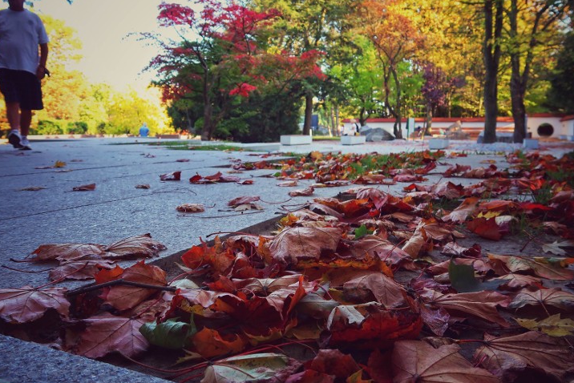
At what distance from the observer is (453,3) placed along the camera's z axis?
41.7ft

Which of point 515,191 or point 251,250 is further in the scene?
point 515,191

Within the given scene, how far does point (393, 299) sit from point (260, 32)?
544 inches

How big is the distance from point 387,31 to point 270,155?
1590 centimetres

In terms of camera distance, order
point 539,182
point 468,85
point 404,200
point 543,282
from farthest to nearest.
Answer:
point 468,85 → point 539,182 → point 404,200 → point 543,282

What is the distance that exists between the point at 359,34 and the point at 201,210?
21857 mm

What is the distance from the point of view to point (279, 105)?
16.8 meters

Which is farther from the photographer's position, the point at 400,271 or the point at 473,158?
the point at 473,158

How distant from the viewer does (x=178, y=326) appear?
82 centimetres

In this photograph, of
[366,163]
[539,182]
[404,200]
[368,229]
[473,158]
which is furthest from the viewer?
[473,158]

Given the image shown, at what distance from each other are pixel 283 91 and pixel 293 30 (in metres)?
4.90

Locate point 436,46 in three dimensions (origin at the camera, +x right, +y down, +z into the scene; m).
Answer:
(7.41, -7.21, 19.57)

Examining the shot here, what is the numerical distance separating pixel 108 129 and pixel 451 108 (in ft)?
106

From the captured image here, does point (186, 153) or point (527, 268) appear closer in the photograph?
point (527, 268)

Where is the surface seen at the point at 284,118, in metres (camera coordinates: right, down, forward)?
(-0.12, -3.17, 17.48)

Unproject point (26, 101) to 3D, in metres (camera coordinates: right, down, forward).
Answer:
(-3.78, -1.31, 5.93)

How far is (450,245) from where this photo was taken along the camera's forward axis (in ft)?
4.72

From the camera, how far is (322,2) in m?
20.1

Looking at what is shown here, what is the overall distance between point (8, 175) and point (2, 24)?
125 inches

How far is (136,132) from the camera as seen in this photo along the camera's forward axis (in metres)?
38.1

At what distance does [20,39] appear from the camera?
5.50 meters

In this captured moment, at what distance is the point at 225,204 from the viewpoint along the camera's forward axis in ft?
7.06

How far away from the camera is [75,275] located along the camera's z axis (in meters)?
1.11
